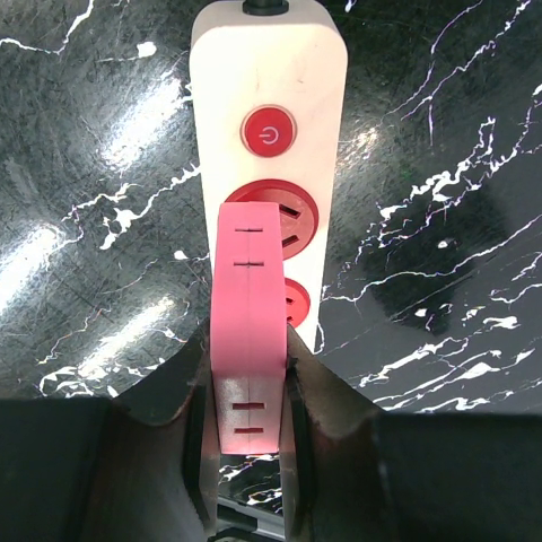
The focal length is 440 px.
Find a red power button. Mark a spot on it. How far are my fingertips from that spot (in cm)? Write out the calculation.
Where the fingertips would meet: pixel (251, 332), depth ≈ 14.9 cm
Red power button: pixel (269, 129), depth ≈ 13.6 cm
Forward = object depth - fingertip depth = 13.6 - 14.9 = -1.3 cm
Right of the fingertips ≈ 0.6 cm
Down from the fingertips ≈ -6.4 cm
Distance = √(forward² + right² + down²) = √((-1.3)² + 0.6² + (-6.4)²) = 6.6 cm
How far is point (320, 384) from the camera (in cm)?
9.0
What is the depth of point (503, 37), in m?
0.150
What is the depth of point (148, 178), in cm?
18.0
